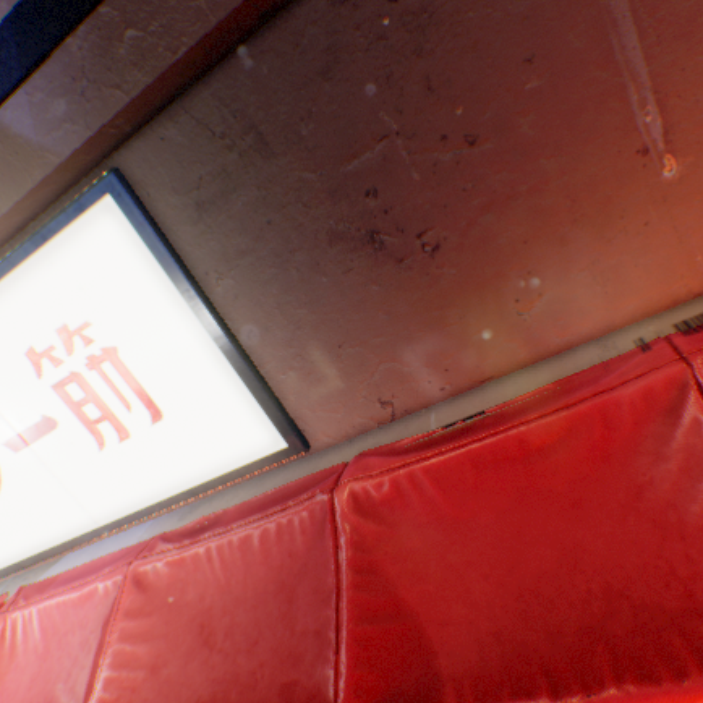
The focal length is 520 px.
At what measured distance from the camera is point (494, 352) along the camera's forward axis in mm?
2209

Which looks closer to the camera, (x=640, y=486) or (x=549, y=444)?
(x=640, y=486)

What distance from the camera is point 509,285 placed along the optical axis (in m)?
2.08

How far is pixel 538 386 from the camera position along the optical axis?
1999 millimetres

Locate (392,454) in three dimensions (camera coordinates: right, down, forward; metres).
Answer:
(0.18, 0.44, 2.16)

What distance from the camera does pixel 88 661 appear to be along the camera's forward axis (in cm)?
253

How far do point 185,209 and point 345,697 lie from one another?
1.95 m

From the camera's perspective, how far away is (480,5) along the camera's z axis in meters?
1.75

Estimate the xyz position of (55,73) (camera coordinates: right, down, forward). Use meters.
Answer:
(-1.03, -0.97, 1.89)

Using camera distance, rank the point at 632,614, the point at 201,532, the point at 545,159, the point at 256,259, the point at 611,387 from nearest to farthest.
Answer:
the point at 632,614 < the point at 611,387 < the point at 545,159 < the point at 256,259 < the point at 201,532

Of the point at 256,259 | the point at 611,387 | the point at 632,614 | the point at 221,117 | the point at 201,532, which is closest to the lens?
the point at 632,614

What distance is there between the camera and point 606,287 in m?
2.00

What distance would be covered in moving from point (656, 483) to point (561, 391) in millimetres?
482

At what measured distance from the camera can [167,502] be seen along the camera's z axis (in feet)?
9.76

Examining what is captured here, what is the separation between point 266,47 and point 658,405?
6.04 feet

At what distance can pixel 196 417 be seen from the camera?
2668 mm

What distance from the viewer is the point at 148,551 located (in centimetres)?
264

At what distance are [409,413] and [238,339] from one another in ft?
2.89

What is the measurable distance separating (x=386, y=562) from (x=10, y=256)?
7.32 feet

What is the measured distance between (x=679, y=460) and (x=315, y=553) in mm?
1335

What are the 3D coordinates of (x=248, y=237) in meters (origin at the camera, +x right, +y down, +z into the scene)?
(-0.44, -0.49, 2.27)

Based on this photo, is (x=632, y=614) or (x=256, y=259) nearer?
(x=632, y=614)
